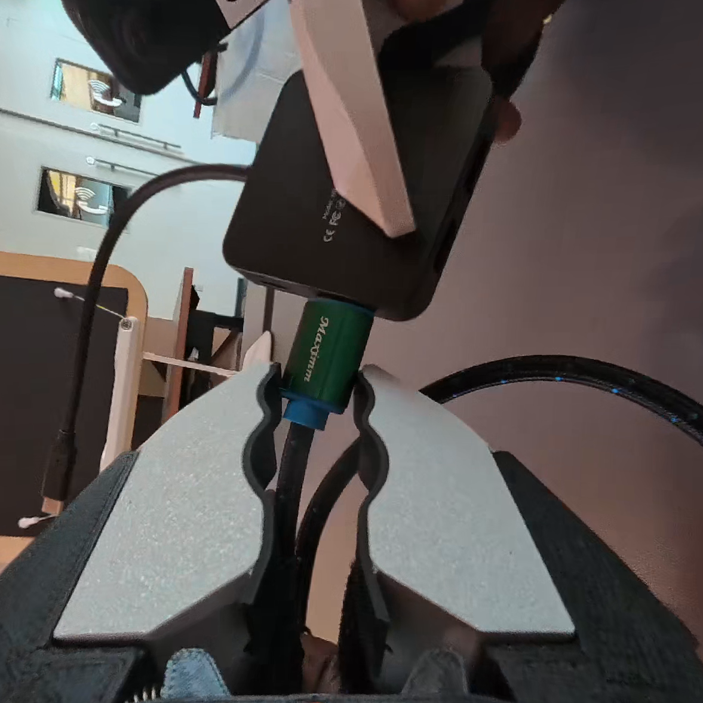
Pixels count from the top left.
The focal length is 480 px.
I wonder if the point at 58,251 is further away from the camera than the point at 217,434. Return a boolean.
true

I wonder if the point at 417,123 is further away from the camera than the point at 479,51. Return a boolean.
false

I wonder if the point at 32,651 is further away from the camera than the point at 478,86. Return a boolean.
false

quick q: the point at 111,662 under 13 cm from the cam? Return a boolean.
true

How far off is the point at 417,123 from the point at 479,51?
~4.0 cm

